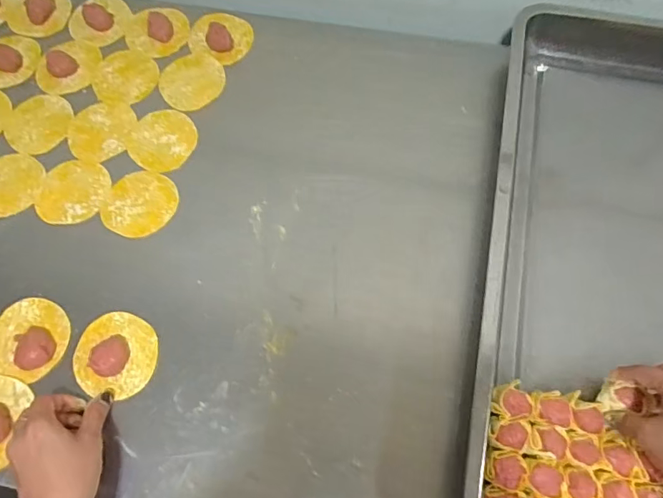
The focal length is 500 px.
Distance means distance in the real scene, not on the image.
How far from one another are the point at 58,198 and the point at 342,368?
0.368 metres

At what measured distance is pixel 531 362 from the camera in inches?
19.09

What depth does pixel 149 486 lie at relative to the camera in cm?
44.9

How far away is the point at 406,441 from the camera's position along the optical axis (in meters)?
0.462

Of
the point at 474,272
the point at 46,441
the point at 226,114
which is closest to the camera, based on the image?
the point at 46,441

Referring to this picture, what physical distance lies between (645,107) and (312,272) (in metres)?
0.468

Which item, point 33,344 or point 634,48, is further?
point 634,48

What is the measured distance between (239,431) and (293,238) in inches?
7.92

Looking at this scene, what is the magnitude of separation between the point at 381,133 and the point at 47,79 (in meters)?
0.419

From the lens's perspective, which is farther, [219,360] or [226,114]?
[226,114]

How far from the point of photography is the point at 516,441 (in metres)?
0.430

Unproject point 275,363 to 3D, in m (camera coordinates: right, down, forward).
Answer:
(-0.054, 0.111, 0.488)

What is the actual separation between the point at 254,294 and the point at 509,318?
25.9cm

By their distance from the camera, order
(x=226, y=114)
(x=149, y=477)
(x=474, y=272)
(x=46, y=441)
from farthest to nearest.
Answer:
(x=226, y=114), (x=474, y=272), (x=149, y=477), (x=46, y=441)

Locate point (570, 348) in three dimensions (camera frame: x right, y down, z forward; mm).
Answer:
(232, 97, 490)

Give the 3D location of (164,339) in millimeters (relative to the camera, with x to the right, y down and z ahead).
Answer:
(-166, 90, 499)

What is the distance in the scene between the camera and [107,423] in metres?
0.466

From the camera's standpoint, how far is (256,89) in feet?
2.063

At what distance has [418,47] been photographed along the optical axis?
25.37 inches

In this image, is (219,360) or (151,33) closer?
(219,360)

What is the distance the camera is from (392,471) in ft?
1.482

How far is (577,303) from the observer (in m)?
0.516

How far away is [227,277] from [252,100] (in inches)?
9.24
